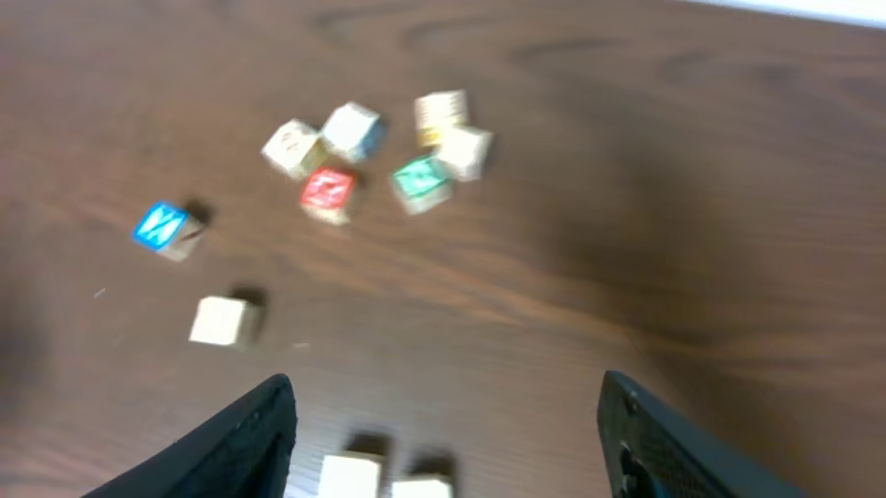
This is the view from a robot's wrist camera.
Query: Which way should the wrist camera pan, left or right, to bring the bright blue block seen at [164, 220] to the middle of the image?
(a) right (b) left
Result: b
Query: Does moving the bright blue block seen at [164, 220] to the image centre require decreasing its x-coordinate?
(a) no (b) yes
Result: a
